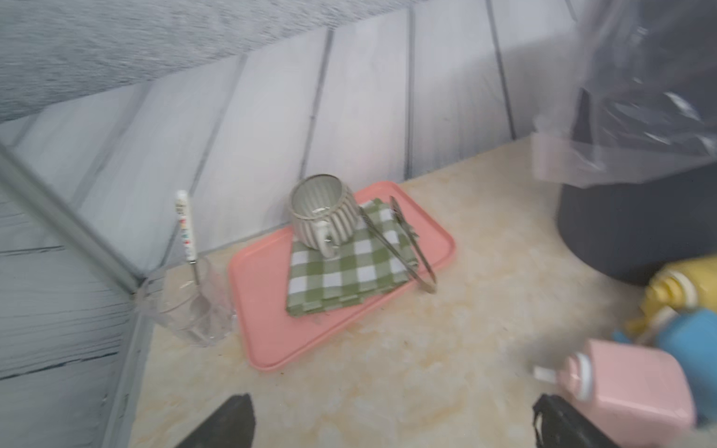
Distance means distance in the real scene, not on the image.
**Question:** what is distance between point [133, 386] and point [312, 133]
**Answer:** Approximately 38 centimetres.

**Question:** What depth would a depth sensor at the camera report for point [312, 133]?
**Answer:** About 48 centimetres from the camera.

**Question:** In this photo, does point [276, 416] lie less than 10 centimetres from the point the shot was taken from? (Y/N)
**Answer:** N

